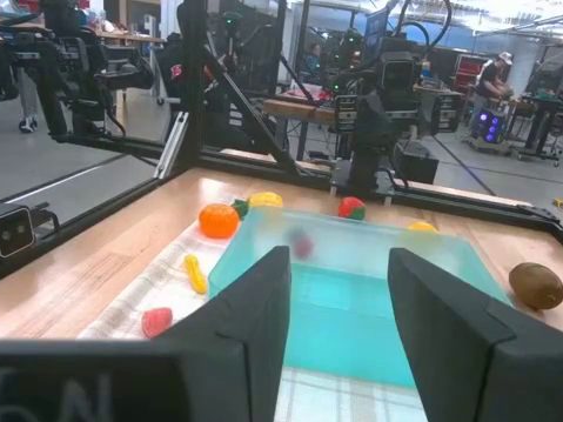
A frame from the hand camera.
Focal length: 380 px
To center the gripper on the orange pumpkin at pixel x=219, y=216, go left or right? Left.
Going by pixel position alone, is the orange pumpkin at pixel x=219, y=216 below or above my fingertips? Above.
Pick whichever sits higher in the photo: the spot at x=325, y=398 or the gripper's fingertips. The gripper's fingertips.
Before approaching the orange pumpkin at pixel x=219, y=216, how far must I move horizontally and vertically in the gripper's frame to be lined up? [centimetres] Left by 11.4 centimetres / down by 12.5 centimetres.
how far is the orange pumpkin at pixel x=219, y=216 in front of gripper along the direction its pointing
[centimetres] 36.4 centimetres.
